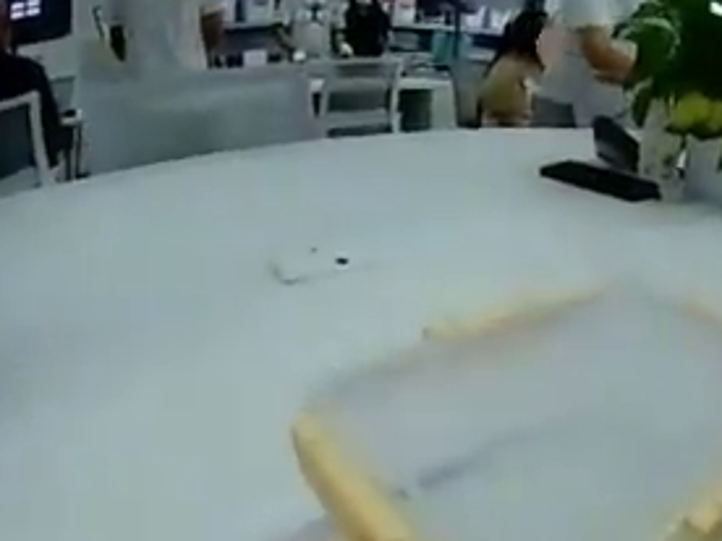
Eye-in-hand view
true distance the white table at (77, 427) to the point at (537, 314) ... 23.9 cm
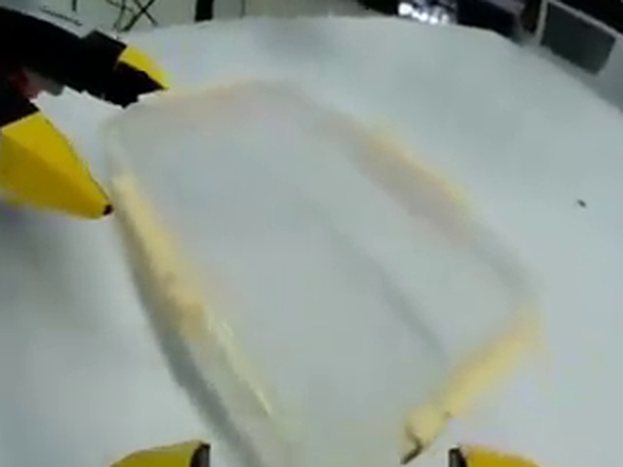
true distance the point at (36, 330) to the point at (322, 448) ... 13.7 cm
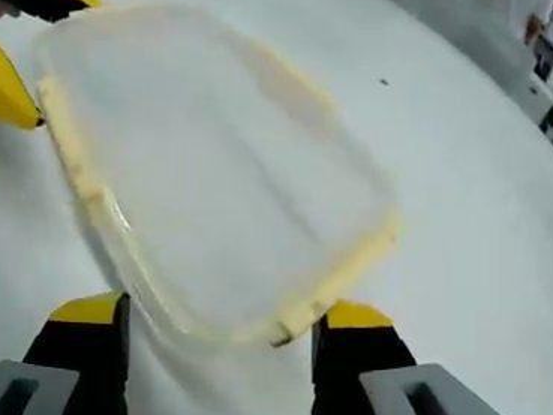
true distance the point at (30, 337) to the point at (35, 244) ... 4.8 cm
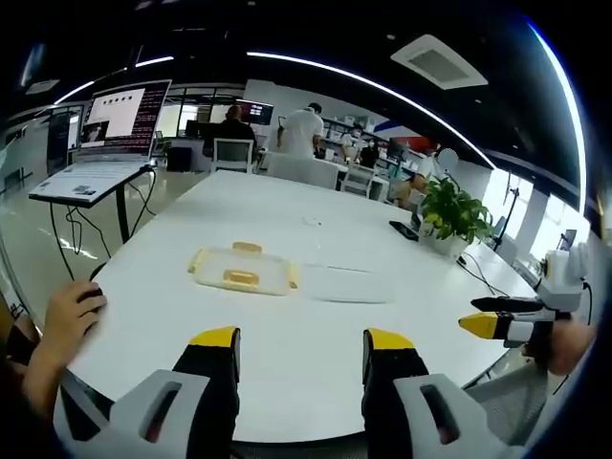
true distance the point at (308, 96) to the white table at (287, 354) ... 617.6 cm
